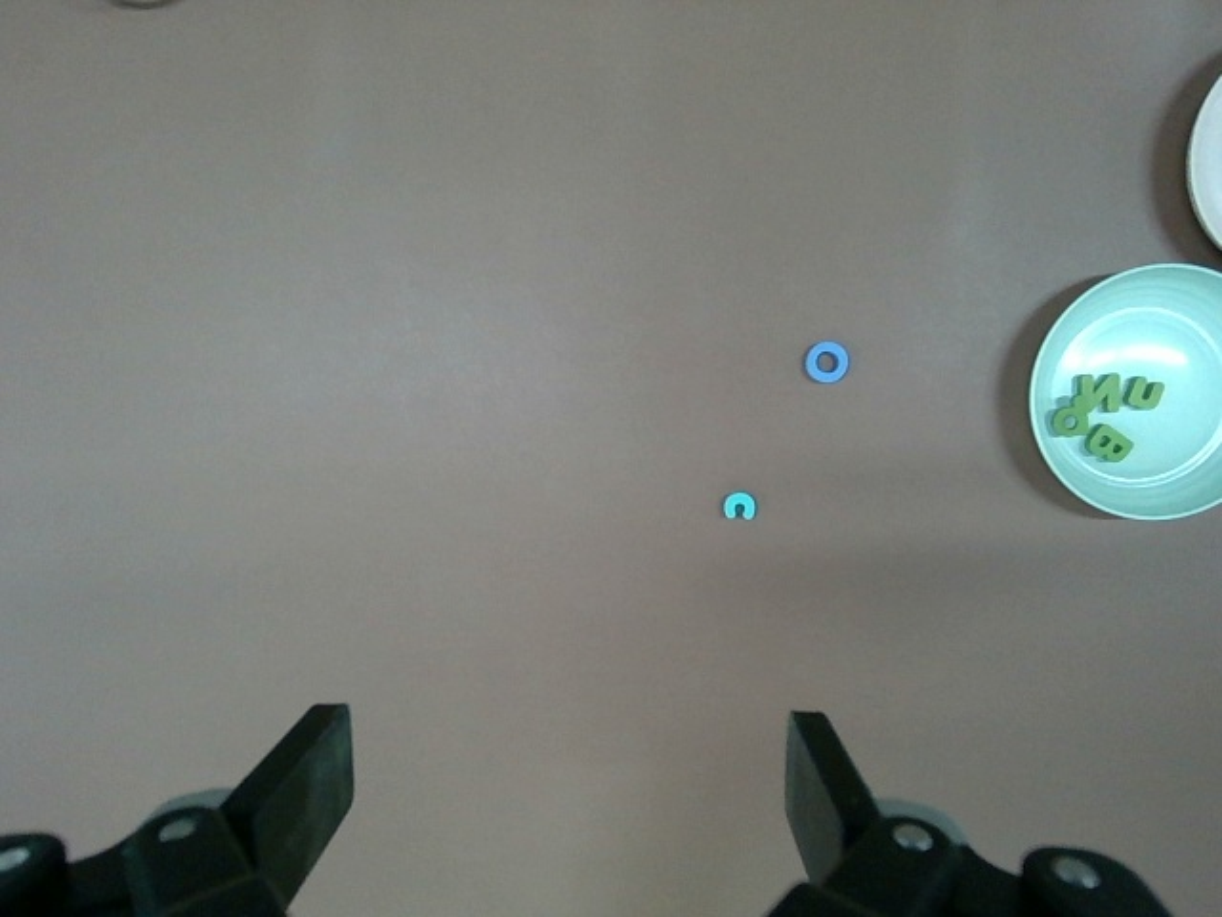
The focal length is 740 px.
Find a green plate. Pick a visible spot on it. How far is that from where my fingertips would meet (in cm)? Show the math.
Where the fingertips would meet: at (570, 746), depth ≈ 16.4 cm
Green plate: at (1131, 444), depth ≈ 59.0 cm
Ahead = object depth − fingertip depth = 59.0 − 16.4 = 42.6 cm
Right of the fingertips ≈ 42.4 cm
Down from the fingertips ≈ -8.0 cm
Distance = √(ahead² + right² + down²) = √(42.6² + 42.4² + (-8.0)²) = 60.6 cm
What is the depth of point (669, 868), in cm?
65.0
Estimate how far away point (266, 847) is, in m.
0.115
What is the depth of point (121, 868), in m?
0.101
